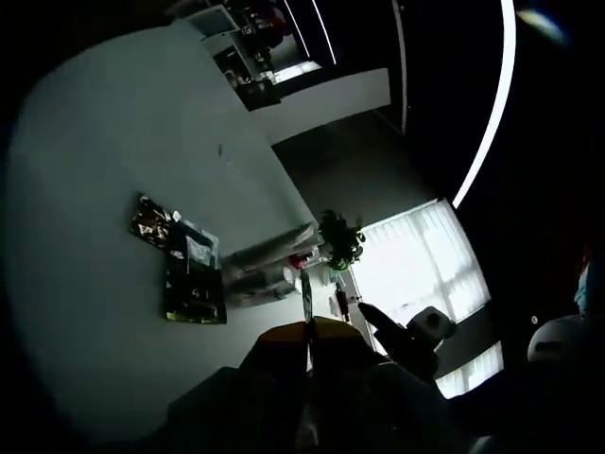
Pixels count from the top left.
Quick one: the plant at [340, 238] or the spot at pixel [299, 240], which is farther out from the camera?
The plant at [340, 238]
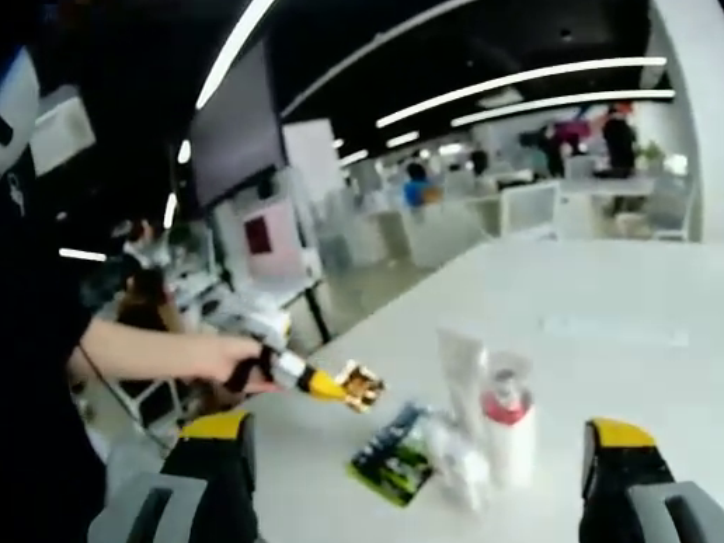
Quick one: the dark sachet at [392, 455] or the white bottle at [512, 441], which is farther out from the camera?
The dark sachet
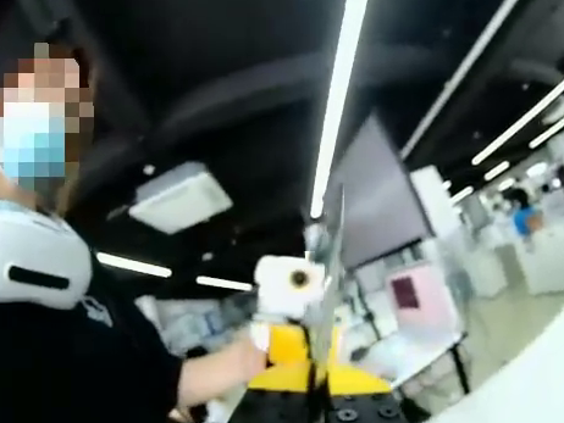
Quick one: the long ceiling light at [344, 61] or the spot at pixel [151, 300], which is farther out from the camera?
The spot at pixel [151, 300]
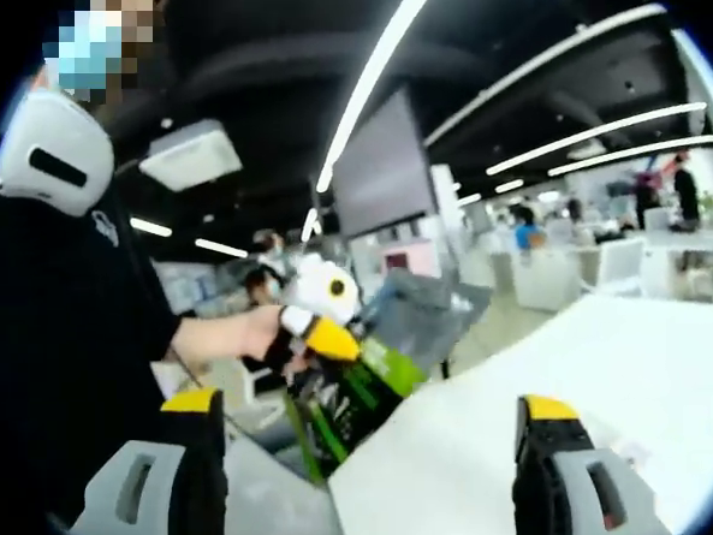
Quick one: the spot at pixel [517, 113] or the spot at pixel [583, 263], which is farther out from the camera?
The spot at pixel [517, 113]
